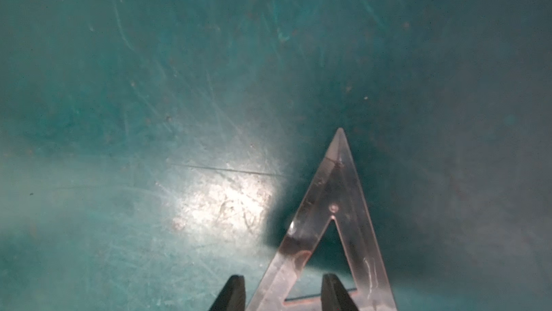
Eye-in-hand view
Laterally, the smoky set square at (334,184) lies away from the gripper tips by 27mm right.
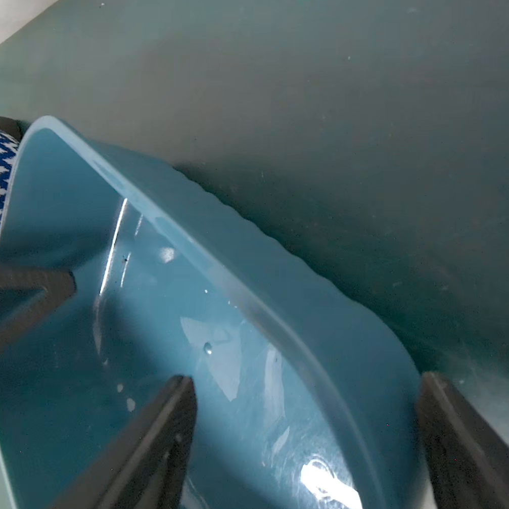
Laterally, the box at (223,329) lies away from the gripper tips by 38mm left.
